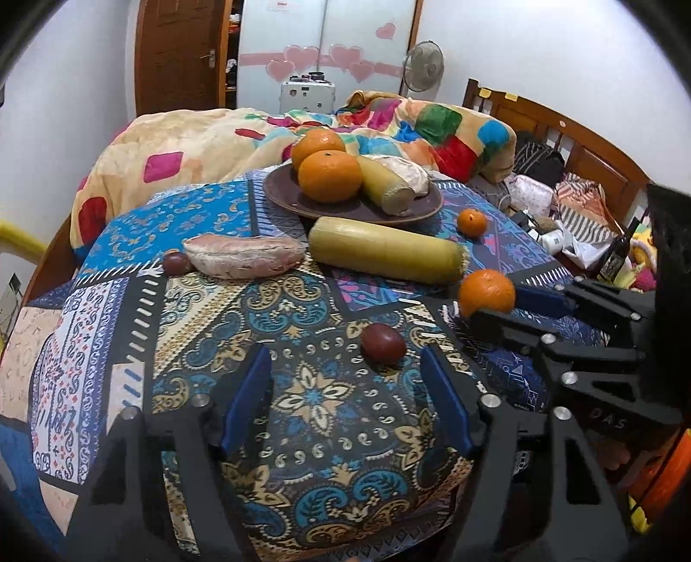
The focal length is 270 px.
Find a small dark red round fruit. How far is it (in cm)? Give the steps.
Pixel: (383, 341)
Edges: (362, 331), (403, 356)
Size in pixels = √((403 − 362)² + (356 − 331)²) = 48 px
Physical size ≈ 2.5 cm
Distance from the camera = focal length × physical size / size in pixels = 270 × 2.5 / 48 = 14.1 cm
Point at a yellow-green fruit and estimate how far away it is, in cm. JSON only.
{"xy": [384, 189], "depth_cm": 23.3}
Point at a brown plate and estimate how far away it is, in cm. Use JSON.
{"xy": [328, 206], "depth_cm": 25.5}
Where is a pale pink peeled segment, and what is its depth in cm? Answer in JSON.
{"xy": [243, 261], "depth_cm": 16.8}
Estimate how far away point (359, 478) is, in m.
0.088
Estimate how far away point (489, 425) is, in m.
0.062
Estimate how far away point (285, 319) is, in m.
0.156
